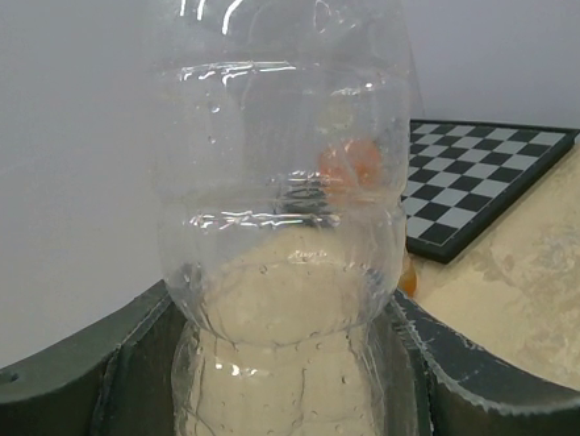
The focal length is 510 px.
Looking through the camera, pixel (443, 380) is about 7.7 cm away.
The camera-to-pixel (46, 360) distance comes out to 8.7 cm.
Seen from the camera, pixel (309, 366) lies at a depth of 9.5 cm.
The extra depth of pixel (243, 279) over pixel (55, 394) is 2.2 cm.
